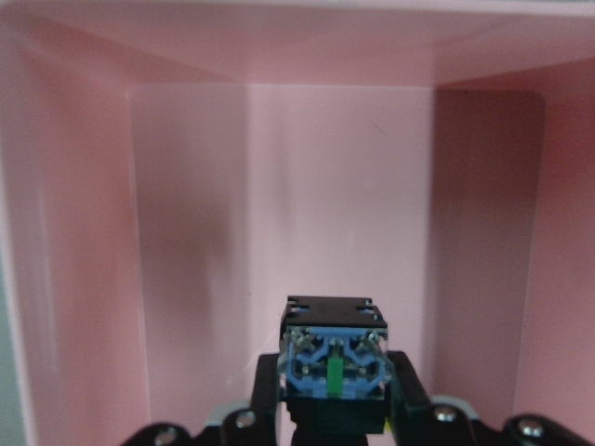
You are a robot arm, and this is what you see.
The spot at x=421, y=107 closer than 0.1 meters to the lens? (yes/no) No
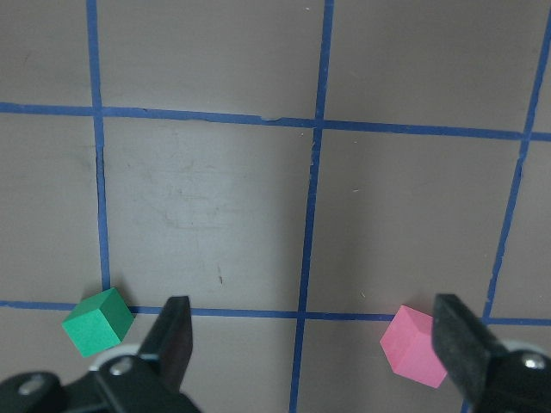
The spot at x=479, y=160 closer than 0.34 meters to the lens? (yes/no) No
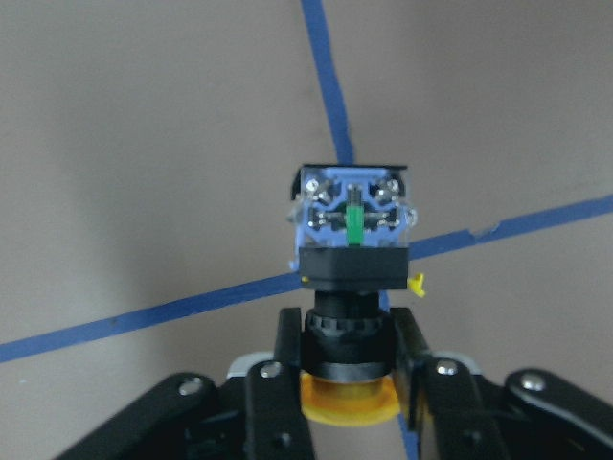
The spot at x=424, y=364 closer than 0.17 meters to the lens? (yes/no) Yes
